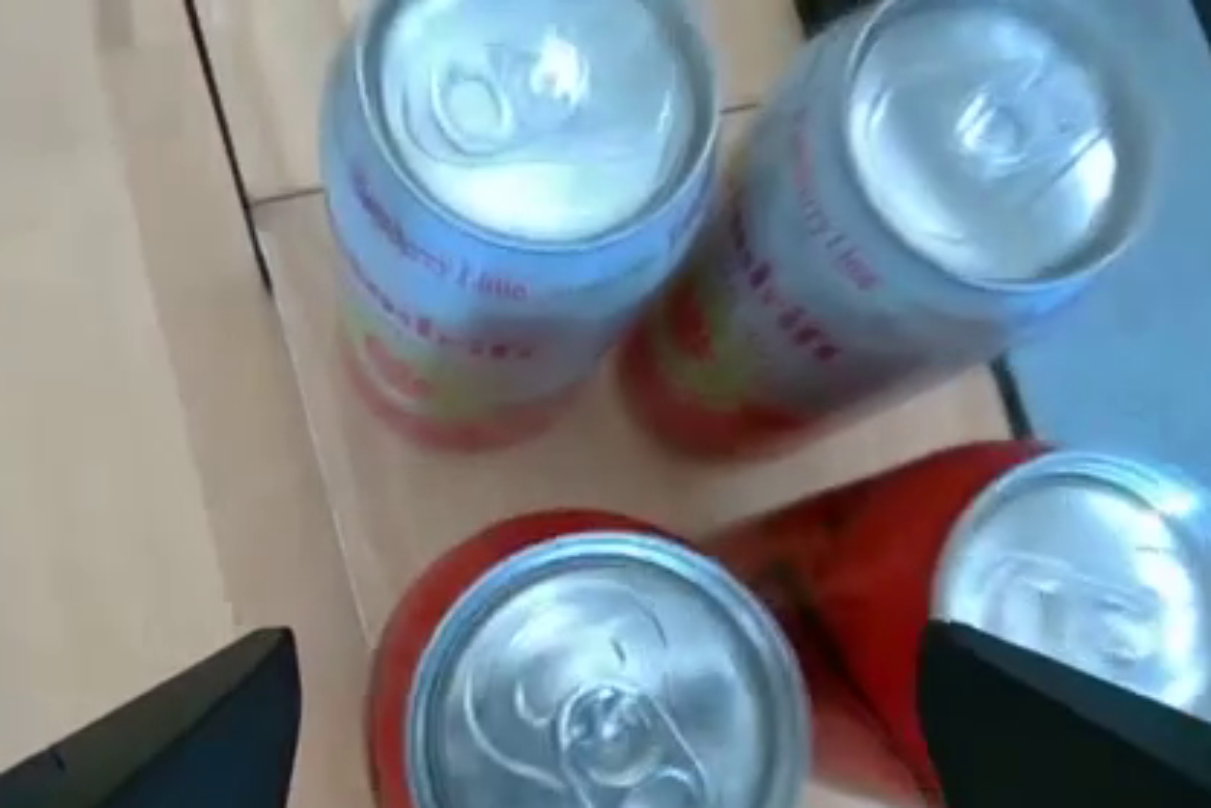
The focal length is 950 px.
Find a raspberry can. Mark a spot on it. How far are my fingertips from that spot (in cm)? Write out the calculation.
Where the fingertips would meet: at (600, 684), depth ≈ 10.9 cm
Raspberry can: at (945, 169), depth ≈ 14.4 cm
Ahead = object depth - fingertip depth = 14.4 - 10.9 = 3.5 cm
Right of the fingertips ≈ 5.7 cm
Down from the fingertips ≈ -7.3 cm
Distance = sqrt(ahead^2 + right^2 + down^2) = sqrt(3.5^2 + 5.7^2 + (-7.3)^2) = 9.9 cm
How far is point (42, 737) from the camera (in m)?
0.27
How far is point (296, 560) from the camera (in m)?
0.28
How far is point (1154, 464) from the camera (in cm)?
13.9
